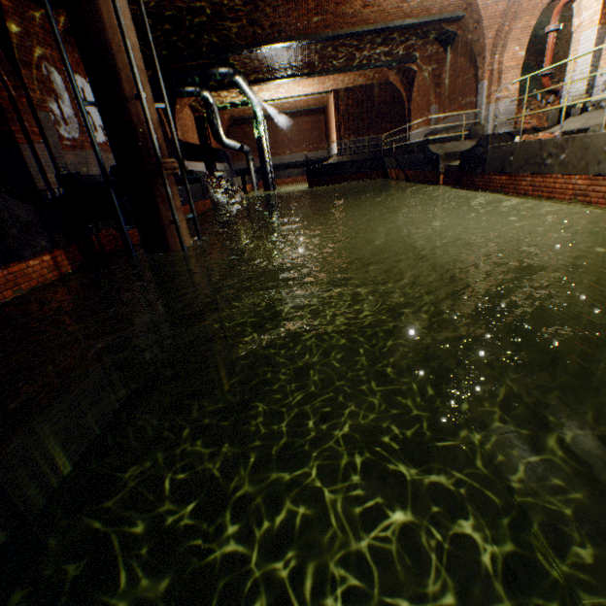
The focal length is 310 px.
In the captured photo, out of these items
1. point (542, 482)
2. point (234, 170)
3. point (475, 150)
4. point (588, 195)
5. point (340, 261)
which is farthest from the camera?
point (234, 170)

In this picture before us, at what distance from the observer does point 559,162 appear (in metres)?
6.19

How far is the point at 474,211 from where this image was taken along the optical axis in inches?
383

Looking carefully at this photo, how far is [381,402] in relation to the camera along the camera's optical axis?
7.58 m

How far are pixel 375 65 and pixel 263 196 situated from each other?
16468 mm

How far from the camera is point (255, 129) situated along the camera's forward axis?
21.0 metres

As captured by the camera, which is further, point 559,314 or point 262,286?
point 262,286

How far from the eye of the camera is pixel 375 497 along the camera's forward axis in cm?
542

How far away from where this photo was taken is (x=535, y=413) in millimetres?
6060

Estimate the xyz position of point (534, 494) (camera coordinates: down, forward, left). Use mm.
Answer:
(3025, 4908, -3656)

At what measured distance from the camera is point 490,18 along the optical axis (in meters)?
10.7

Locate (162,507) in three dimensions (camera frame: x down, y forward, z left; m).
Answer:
(3.54, 5.39, 2.43)

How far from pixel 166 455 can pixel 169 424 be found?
2.59ft

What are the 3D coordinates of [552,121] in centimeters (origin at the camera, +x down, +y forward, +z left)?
(-490, 840, -673)

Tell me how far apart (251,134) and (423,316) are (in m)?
27.4

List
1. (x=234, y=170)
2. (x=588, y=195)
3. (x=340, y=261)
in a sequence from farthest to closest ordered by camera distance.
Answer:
(x=234, y=170), (x=340, y=261), (x=588, y=195)

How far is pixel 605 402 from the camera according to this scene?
18.4 ft

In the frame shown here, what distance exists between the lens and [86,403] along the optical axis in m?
5.97

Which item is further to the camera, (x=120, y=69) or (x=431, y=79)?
(x=431, y=79)

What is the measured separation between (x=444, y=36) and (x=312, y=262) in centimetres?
1228

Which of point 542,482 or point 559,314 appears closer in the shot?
point 542,482

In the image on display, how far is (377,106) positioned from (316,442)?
71.6 feet

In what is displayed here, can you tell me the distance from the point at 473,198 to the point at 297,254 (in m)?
12.0
